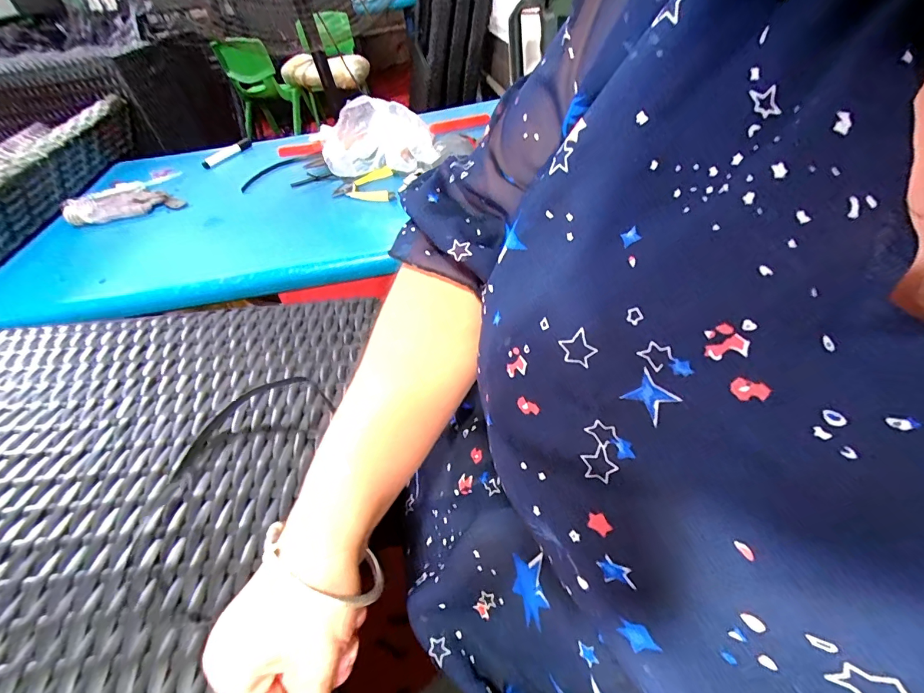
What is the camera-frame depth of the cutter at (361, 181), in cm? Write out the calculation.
Edge pixels: (334, 196), (393, 193)
True size across the view: about 10.7 cm
Size in the image = sqrt((393 - 334)^2 + (196 - 193)^2) = 59 px
Focal length: about 400 px
Distance = focal length * true size / size in the image = 400 * 10.7 / 59 = 72.5 cm
